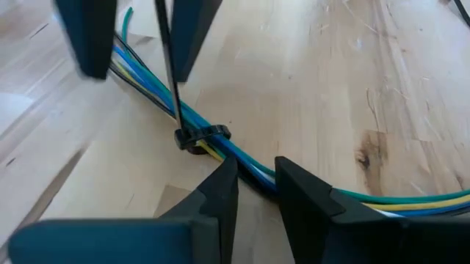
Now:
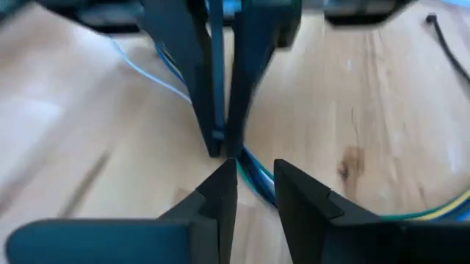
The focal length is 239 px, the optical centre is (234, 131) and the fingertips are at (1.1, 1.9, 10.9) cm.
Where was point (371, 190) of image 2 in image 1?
[399, 179]
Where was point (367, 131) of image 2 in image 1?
[387, 114]
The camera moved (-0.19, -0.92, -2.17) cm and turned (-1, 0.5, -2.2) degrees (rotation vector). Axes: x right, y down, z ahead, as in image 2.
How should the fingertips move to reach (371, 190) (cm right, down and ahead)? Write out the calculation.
Match in image 1: (399, 179)
Lens distortion: small
Without the rotation = (399, 179) rotated by (1, -0.5, 2.2) degrees = (394, 181)
Disparity in x = 394 - 371 = 23 px
Pixels from centre = 394 - 234 = 160 px
Depth = (focal length * move right - pixels from centre * move ahead) / disparity = (239 * (-0.19) - 160 * (-2.17)) / 23 = (-45.41 - (-347.2)) / 23 = 301.79 / 23 = 13.1 cm
Right of the camera = (x - centre x) * depth / focal length = (371 - 234) * 13.1 / 239 = 7.5 cm
Down from the camera = (y - centre y) * depth / focal length = (190 - 131) * 13.1 / 239 = 3.2 cm
Offset = (right, down, depth) - fingertips = (7.5, 3.2, 13.1) - (1.1, 1.9, 10.9) = (6.4, 1.3, 2.2) cm
Between the fingers? no
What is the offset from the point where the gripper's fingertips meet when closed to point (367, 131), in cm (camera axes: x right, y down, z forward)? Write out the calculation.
Match in image 1: (387, 114)
Lens distortion: small
Without the rotation = (387, 114) rotated by (1, -0.5, 2.2) degrees = (385, 116)
Disparity in x = 385 - 367 = 18 px
Pixels from centre = 385 - 234 = 151 px
Depth = (focal length * move right - pixels from centre * move ahead) / disparity = (239 * (-0.19) - 151 * (-2.17)) / 18 = (-45.41 - (-327.67)) / 18 = 282.26 / 18 = 15.7 cm
Right of the camera = (x - centre x) * depth / focal length = (367 - 234) * 15.7 / 239 = 8.7 cm
Down from the camera = (y - centre y) * depth / focal length = (131 - 131) * 15.7 / 239 = 0.0 cm
Offset = (right, down, depth) - fingertips = (8.7, 0.0, 15.7) - (1.1, 1.9, 10.9) = (7.6, -1.9, 4.8) cm
Between the fingers? no
